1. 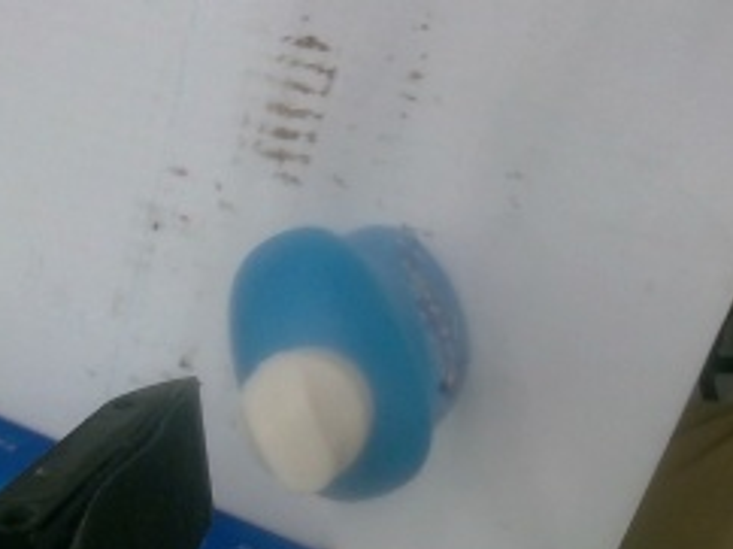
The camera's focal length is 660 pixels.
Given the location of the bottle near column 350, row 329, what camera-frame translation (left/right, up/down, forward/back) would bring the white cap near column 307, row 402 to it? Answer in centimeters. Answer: right: 0.8 cm, then up: 1.8 cm, then forward: 2.1 cm
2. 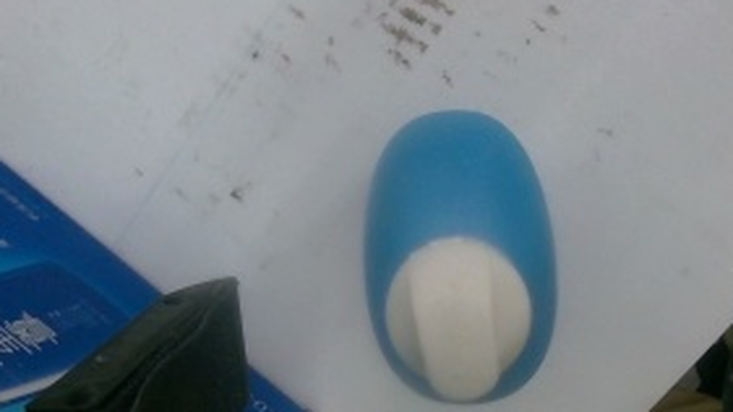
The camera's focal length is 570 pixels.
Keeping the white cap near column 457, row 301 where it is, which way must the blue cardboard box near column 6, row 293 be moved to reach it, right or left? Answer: right
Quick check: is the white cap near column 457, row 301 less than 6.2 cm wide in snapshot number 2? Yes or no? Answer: yes
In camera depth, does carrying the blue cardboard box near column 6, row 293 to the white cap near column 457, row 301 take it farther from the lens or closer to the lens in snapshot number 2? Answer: closer
